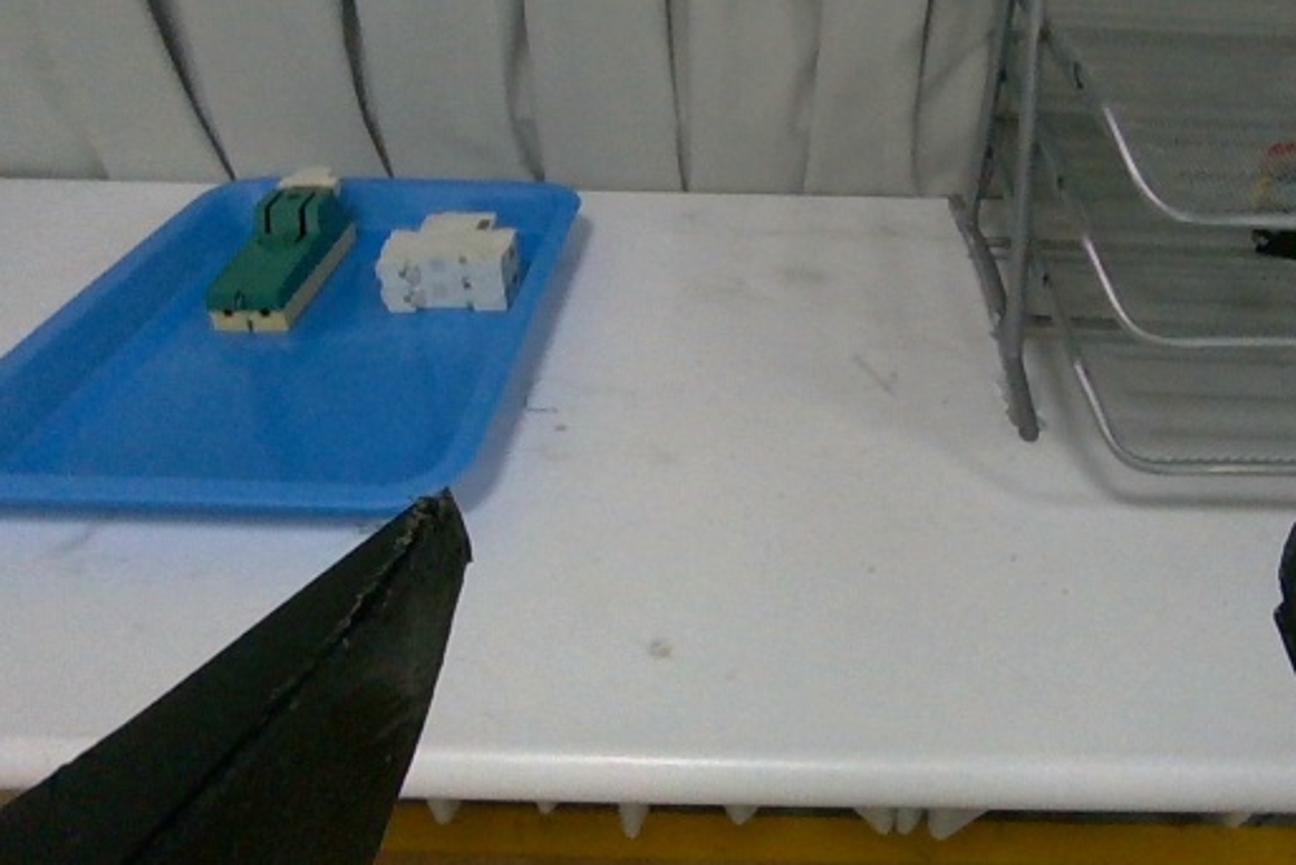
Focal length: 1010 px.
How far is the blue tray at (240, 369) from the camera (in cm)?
54.4
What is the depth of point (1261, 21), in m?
0.66
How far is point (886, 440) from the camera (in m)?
0.52
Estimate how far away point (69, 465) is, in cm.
49.0
